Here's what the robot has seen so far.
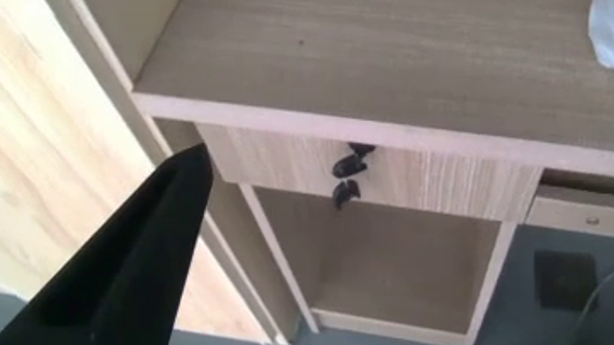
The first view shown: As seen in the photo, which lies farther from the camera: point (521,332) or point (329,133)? point (521,332)
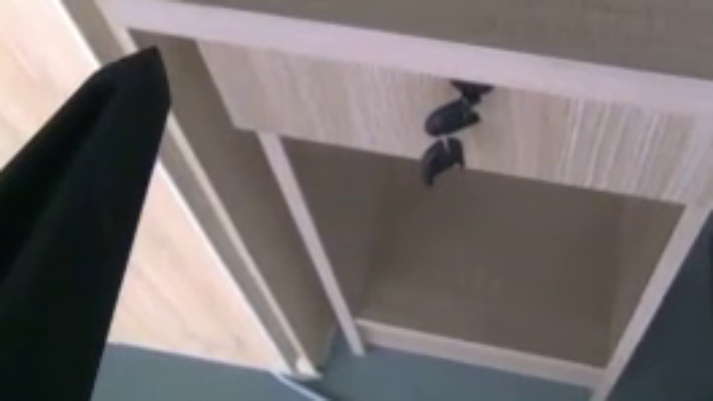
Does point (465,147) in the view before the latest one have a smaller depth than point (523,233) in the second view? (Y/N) Y.
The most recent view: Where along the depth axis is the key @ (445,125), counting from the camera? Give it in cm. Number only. 42.3
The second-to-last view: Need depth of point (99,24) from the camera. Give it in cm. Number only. 40.4
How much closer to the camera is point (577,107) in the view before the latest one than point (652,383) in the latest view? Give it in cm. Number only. 64.1
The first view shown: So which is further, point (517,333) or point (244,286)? point (517,333)
